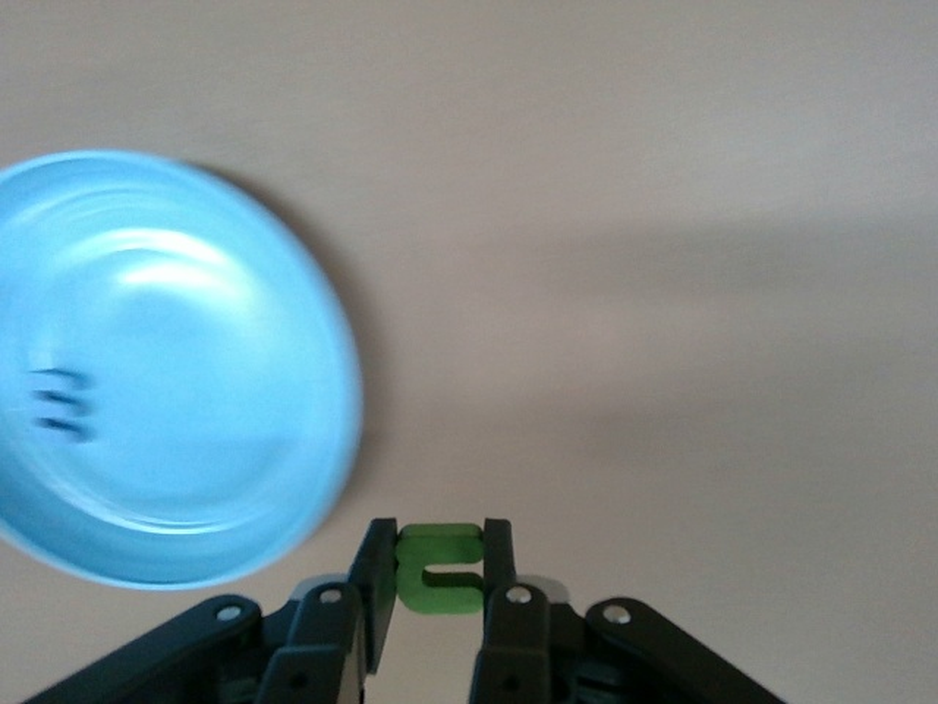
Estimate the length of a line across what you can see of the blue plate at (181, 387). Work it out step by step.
Actual span ≈ 19.2 cm
Edges: (181, 165), (181, 587)
Span in the image = 587 − 165 = 422 px
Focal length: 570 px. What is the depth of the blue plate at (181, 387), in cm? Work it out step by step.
Depth = focal length × actual span ÷ span in the image = 570 × 19.2 ÷ 422 = 25.9 cm
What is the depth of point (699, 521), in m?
0.282
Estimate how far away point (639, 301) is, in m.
0.258
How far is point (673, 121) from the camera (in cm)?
24.1
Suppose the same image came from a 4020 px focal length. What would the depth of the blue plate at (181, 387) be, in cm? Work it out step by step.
Depth = focal length × actual span ÷ span in the image = 4020 × 19.2 ÷ 422 = 182.9 cm
